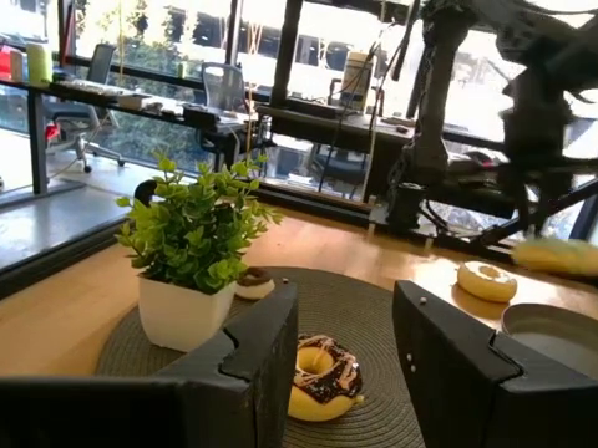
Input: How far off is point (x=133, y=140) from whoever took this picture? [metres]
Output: 3.306 m.
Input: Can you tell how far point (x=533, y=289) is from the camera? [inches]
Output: It's 25.5 in away.
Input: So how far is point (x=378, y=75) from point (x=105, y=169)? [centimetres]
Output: Roughly 278.9 cm in a straight line.
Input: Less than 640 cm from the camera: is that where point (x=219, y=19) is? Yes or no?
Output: Yes
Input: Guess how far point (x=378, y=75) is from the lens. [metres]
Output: That's 1.341 m.
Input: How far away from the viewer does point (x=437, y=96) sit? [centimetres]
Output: I'd say 68.5 cm.
